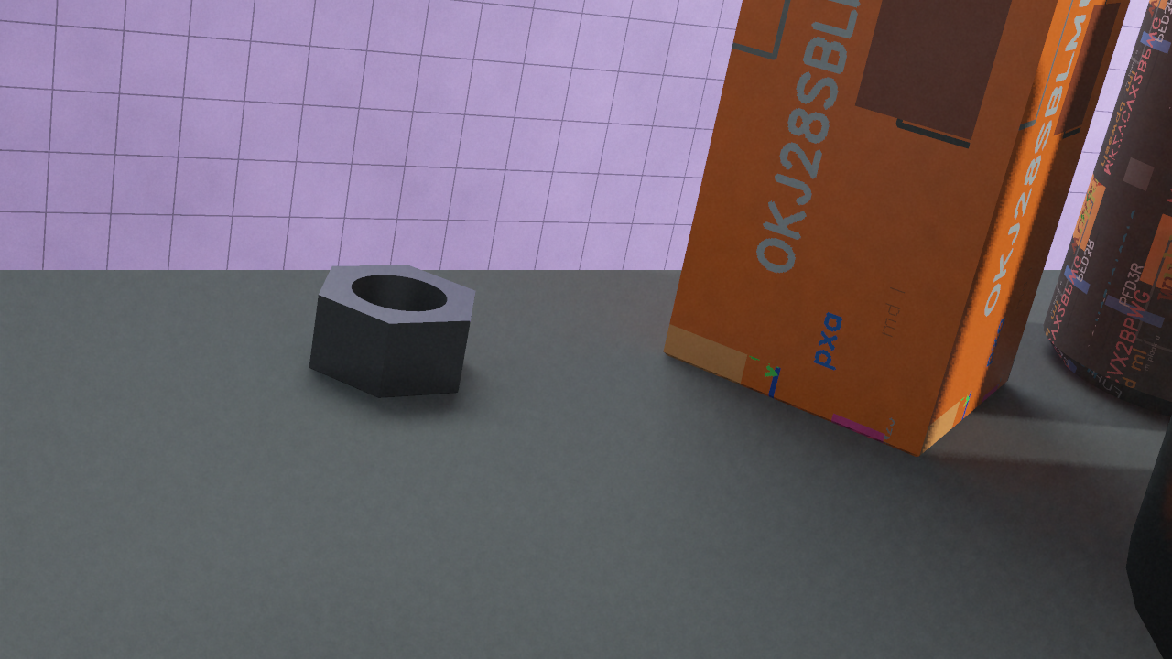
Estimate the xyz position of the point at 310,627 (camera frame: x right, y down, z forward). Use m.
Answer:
(-0.042, 0.045, 0.217)

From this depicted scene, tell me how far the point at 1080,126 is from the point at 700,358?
0.11 metres

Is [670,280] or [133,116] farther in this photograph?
[133,116]

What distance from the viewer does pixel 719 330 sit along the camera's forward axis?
34.0 cm

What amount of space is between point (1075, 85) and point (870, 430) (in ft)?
0.30

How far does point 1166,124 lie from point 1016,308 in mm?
61

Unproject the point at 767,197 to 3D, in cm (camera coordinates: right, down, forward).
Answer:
(4.1, -3.0, 32.5)

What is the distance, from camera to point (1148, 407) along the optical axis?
37.8 centimetres

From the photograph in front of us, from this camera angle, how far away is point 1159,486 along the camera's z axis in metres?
0.28

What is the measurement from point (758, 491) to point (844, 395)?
0.05 meters

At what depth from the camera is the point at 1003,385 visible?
375 millimetres

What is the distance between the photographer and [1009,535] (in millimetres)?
292

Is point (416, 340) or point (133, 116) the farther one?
point (133, 116)

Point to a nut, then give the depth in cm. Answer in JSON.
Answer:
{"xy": [391, 337], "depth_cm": 29.2}

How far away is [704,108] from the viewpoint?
0.80 meters

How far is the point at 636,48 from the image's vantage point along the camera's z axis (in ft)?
2.50

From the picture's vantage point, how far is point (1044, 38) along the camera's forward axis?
0.29m

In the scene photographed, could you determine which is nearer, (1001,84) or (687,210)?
(1001,84)
